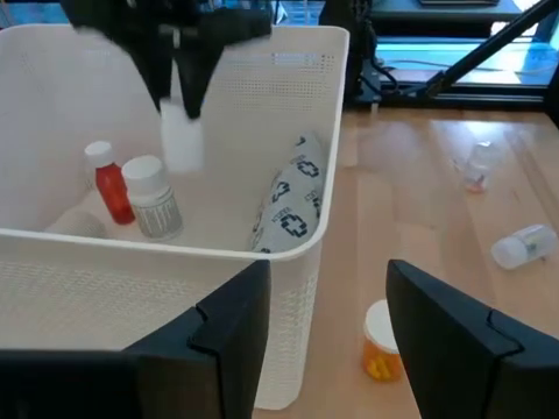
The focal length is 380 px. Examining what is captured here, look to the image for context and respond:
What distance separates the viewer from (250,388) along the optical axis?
3.33 inches

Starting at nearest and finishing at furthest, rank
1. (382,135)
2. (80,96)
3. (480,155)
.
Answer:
(80,96), (480,155), (382,135)

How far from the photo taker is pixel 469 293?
39.7 cm

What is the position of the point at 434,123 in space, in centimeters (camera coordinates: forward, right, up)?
(65.4, 27.1, 14.9)

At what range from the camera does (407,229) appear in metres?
0.47

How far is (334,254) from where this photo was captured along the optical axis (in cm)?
44.4

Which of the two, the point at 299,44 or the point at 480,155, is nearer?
the point at 299,44

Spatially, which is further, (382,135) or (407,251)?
(382,135)

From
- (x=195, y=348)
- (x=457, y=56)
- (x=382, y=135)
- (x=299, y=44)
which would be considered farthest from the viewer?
(x=457, y=56)

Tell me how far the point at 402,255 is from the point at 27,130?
444 mm

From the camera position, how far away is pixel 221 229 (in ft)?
1.51

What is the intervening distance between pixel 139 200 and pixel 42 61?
0.19 m

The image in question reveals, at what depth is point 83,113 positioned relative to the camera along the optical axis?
1.483 ft

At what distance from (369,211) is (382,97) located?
0.976 feet

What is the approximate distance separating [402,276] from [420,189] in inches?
18.52

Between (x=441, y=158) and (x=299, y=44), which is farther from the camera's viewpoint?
(x=441, y=158)

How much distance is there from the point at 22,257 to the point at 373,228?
14.86 inches

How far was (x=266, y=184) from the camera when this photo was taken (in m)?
0.47

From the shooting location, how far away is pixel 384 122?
0.67m

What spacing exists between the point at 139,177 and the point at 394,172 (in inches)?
14.04

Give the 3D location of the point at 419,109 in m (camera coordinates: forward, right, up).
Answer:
(0.691, 0.259, 0.183)

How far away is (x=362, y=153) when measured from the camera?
0.60 metres

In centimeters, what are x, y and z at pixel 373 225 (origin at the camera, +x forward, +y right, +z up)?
(47.8, 11.9, -2.0)
